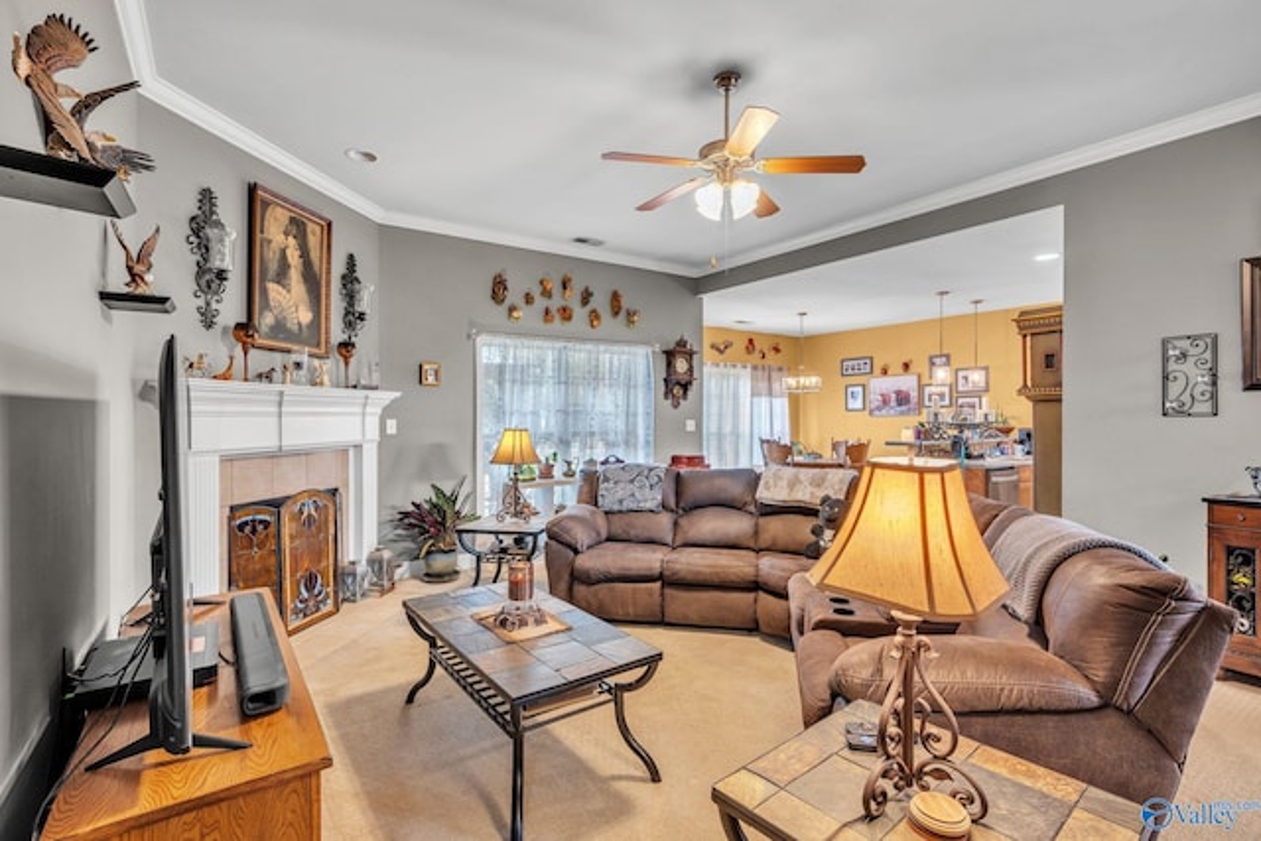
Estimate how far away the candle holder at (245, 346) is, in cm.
327.9
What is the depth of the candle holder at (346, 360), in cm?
405.1
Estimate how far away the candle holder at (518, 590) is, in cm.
233.2
